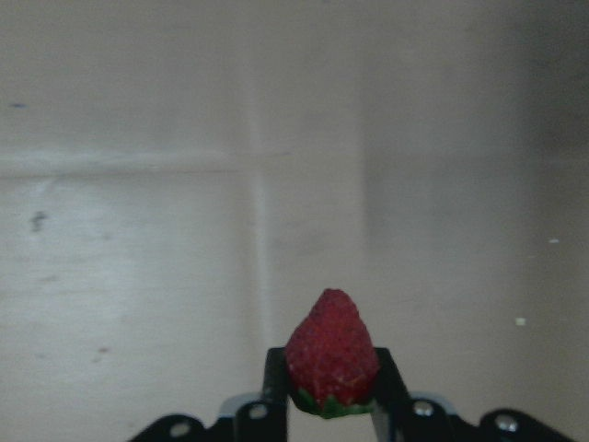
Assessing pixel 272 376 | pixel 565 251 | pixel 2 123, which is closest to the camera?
pixel 272 376

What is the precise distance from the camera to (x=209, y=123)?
221mm

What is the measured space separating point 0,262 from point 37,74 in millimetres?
102

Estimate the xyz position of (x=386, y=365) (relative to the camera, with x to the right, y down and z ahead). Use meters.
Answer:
(0.030, 0.047, 0.142)

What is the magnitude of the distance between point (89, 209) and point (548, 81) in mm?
252

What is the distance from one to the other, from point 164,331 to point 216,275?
45 mm

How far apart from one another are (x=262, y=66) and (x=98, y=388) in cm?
20.3

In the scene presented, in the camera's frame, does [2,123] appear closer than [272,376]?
No

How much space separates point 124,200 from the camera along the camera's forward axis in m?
0.227

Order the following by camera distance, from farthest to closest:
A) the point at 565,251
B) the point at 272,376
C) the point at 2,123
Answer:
the point at 565,251 → the point at 2,123 → the point at 272,376

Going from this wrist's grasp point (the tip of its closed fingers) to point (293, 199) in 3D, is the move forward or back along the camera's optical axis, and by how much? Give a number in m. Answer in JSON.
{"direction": "forward", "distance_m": 0.071}

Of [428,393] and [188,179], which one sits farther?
[428,393]

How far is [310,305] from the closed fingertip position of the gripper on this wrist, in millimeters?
85

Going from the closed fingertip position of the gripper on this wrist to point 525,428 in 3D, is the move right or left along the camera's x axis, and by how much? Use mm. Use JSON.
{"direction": "right", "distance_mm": 43}

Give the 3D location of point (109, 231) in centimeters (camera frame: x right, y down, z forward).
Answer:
(-10.0, 0.5, 23.0)

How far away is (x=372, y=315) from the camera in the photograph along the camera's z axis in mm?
248

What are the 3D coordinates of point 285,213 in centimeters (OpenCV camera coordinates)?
(-0.5, -0.5, 23.3)

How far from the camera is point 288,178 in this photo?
0.229 metres

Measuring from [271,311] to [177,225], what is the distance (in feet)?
0.236

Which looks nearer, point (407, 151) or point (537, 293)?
point (407, 151)

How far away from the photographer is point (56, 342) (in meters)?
0.241

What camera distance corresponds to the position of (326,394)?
123 millimetres

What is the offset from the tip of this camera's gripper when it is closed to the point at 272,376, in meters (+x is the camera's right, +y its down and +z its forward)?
(-0.019, -0.009, -0.024)

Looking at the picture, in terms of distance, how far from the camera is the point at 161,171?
225 mm

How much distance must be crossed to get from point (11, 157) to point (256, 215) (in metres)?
0.129

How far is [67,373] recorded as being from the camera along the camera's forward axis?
246 millimetres

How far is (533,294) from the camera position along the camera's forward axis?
9.85 inches
